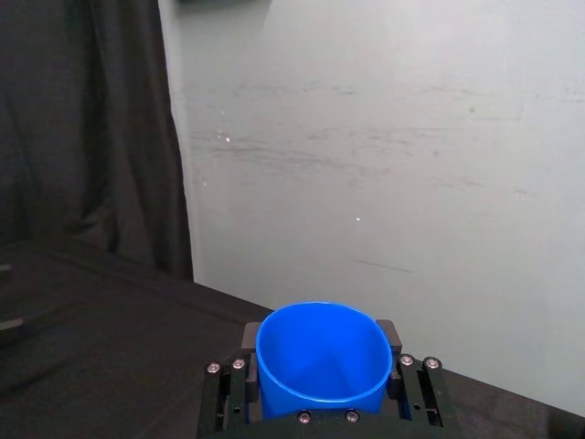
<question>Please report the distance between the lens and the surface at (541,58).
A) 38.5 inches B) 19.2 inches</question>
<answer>B</answer>
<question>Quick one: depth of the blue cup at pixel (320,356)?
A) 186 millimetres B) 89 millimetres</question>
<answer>A</answer>
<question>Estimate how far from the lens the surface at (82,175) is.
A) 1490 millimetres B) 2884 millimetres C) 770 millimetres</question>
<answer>C</answer>
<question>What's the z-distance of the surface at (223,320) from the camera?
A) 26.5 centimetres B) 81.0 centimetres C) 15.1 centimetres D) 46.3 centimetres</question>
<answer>D</answer>
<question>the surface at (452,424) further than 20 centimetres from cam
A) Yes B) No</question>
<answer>B</answer>
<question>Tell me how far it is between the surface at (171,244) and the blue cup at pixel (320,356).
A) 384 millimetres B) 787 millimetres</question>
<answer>B</answer>
